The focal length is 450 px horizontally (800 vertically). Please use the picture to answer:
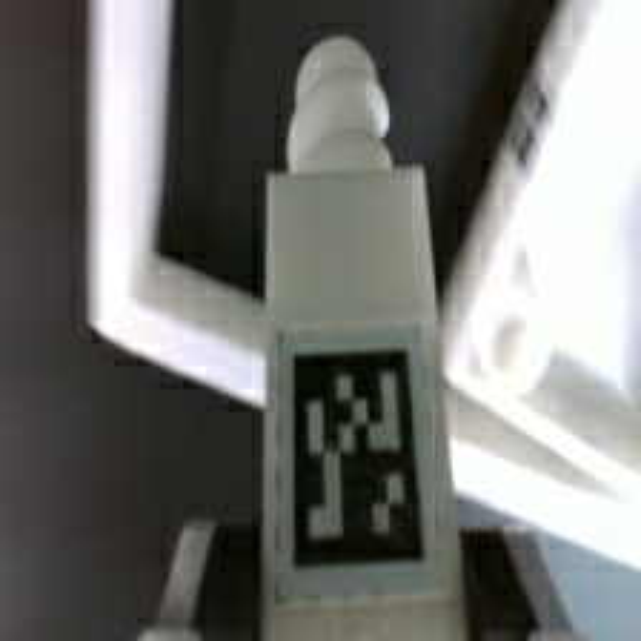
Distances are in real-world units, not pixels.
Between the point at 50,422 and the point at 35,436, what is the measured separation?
1.6cm

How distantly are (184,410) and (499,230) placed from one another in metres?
0.208

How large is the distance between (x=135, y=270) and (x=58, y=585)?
0.226m

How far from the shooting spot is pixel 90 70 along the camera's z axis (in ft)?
0.776

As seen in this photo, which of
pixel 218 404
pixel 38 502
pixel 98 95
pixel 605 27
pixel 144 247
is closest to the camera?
pixel 605 27

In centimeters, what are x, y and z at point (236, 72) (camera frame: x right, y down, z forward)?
(-4.5, -6.9, 23.0)

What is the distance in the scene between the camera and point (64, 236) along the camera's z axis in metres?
0.270

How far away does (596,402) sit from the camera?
26.9 cm

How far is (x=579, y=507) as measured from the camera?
0.860 feet

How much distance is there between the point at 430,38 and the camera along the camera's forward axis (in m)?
0.217

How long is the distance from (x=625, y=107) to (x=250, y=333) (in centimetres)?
19.9

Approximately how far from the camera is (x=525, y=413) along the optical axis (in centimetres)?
25.0

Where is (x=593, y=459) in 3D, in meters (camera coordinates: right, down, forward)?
(0.150, 0.045, 0.253)

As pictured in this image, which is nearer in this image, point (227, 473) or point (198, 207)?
point (198, 207)

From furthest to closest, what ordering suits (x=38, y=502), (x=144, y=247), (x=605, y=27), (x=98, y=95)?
1. (x=38, y=502)
2. (x=144, y=247)
3. (x=98, y=95)
4. (x=605, y=27)

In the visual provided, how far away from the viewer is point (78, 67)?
237mm

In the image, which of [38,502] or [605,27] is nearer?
[605,27]

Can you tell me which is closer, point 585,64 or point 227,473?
point 585,64

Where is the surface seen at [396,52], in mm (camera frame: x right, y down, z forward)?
(35, -72, 220)

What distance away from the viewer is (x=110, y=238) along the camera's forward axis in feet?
0.788

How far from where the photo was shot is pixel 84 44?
0.764ft

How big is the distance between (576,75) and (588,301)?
77mm

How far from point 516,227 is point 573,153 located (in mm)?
35
